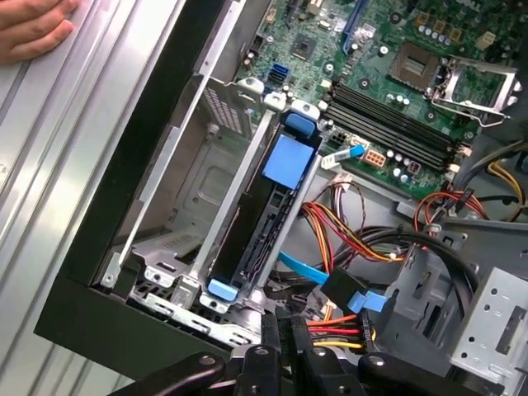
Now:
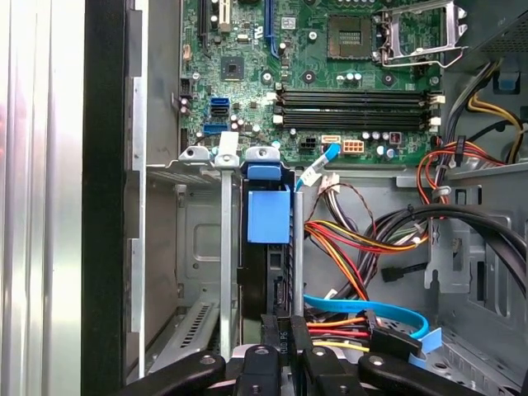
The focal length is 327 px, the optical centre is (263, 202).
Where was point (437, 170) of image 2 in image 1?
[437, 211]
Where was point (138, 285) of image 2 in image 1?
[161, 165]
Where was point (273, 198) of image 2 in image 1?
[298, 148]
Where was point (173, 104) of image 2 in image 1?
[241, 53]
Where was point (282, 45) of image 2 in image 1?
[354, 46]
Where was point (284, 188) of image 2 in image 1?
[309, 145]
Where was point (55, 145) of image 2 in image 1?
[123, 44]
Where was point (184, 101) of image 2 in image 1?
[250, 55]
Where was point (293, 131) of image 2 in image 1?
[330, 122]
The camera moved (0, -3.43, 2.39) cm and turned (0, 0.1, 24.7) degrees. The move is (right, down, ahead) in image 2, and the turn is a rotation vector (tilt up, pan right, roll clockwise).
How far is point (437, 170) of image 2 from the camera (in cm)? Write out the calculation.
Same point in image 1: (437, 211)
Lens distortion: small
With the camera's turn undone = (437, 211) rotated by (0, -0.1, -24.7) degrees = (424, 138)
Shift in y = 138 - 170 = -32 px
Pixels from centre = 138 - 202 = -64 px
Depth = (focal length * move down - pixels from centre * move ahead) / shift = (327 * (-3.43) - (-64) * 2.39) / (-32) = (-1121.61 - (-152.96)) / (-32) = -968.65 / (-32) = 30.3 cm
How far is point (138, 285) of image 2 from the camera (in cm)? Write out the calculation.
Same point in image 1: (161, 165)
Lens distortion: small
With the camera's turn undone = (161, 165) rotated by (0, -0.1, -24.7) degrees = (154, 211)
Shift in y = 211 - 285 = -74 px
Pixels from centre = 211 - 202 = 9 px
Depth = (focal length * move down - pixels from centre * move ahead) / shift = (327 * (-3.43) - 9 * 2.39) / (-74) = (-1121.61 - 21.51) / (-74) = -1143.12 / (-74) = 15.4 cm
